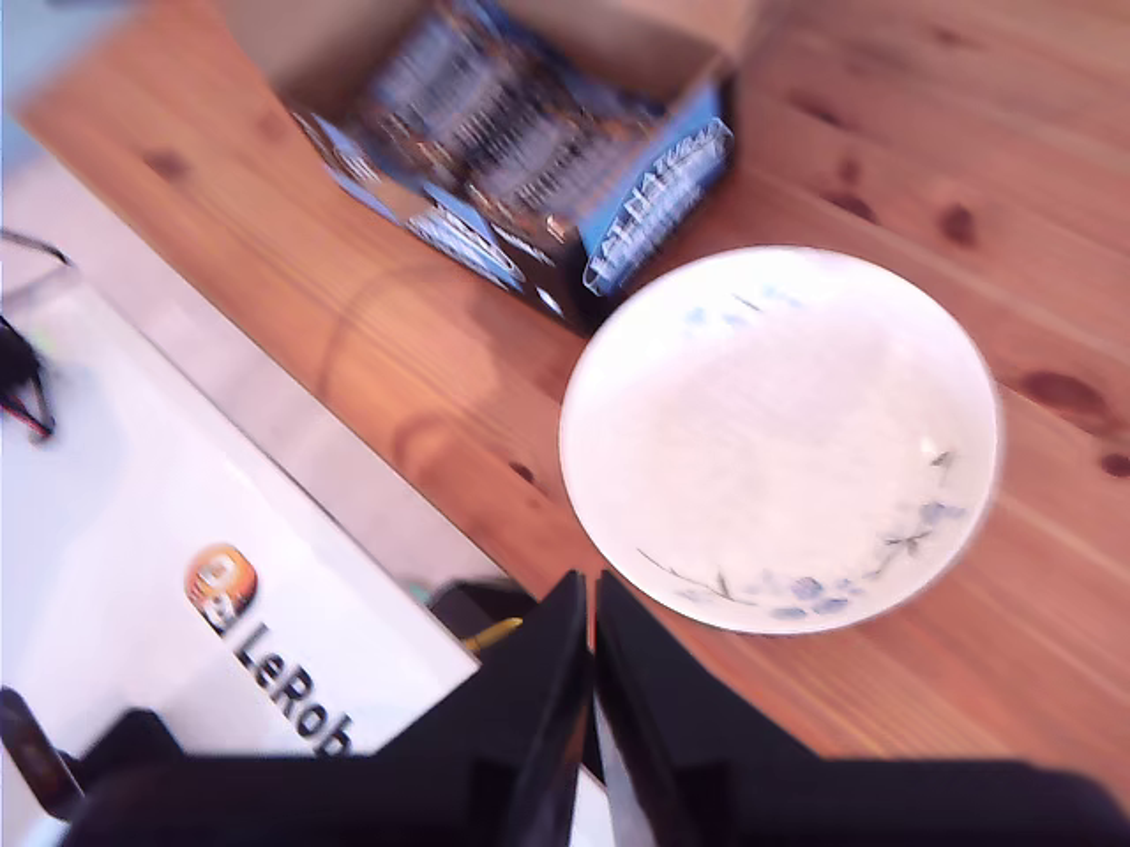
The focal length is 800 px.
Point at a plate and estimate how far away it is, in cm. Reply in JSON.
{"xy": [783, 419], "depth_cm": 39.6}
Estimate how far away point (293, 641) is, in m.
0.397
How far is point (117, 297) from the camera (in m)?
0.547
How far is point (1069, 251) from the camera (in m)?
0.409
